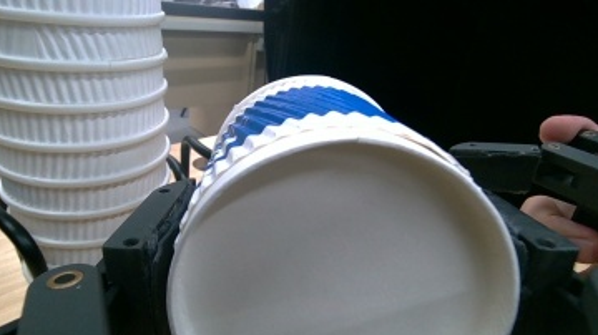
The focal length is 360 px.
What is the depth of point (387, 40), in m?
0.923
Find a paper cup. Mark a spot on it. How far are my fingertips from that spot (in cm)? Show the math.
Where the fingertips would meet: at (311, 223), depth ≈ 11.4 cm
Paper cup: at (343, 281), depth ≈ 7.3 cm
Forward = object depth - fingertip depth = 7.3 - 11.4 = -4.1 cm
Right of the fingertips ≈ 0.3 cm
Down from the fingertips ≈ 0.9 cm
Total distance = sqrt(forward^2 + right^2 + down^2) = sqrt((-4.1)^2 + 0.3^2 + 0.9^2) = 4.2 cm
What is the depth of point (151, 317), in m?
0.077
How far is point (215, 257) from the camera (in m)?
0.072
